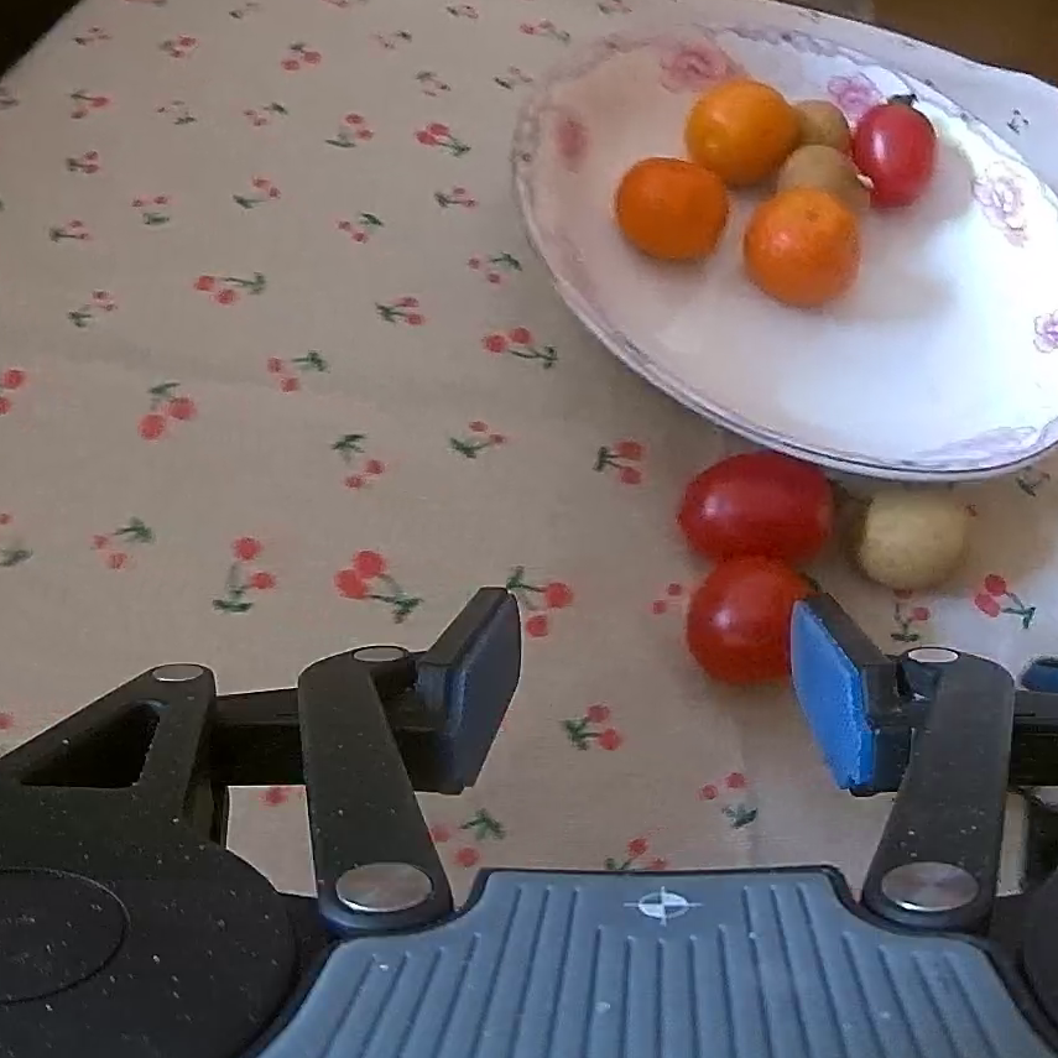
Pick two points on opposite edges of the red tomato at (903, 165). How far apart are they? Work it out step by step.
Real span ≈ 3.5 cm
Opposite edges: (874, 105), (919, 198)
Apparent span = sqrt((919 - 874)^2 + (198 - 105)^2) = 103 px
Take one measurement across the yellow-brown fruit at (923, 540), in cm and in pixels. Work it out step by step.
Real span ≈ 2.8 cm
Opposite edges: (855, 542), (968, 540)
Apparent span = sqrt((968 - 855)^2 + (542 - 540)^2) = 113 px
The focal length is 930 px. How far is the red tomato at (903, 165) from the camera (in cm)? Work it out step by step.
Depth = focal length * real span / apparent span = 930 * 3.5 / 103 = 31.6 cm
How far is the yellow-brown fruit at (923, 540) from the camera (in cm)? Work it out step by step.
Depth = focal length * real span / apparent span = 930 * 2.8 / 113 = 23.0 cm
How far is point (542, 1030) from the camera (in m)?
0.05
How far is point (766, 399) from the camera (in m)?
0.25
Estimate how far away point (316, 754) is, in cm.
7.8
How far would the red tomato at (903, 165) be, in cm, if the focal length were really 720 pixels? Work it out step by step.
Depth = focal length * real span / apparent span = 720 * 3.5 / 103 = 24.5 cm
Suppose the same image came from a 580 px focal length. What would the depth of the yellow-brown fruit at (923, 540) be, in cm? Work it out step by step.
Depth = focal length * real span / apparent span = 580 * 2.8 / 113 = 14.4 cm
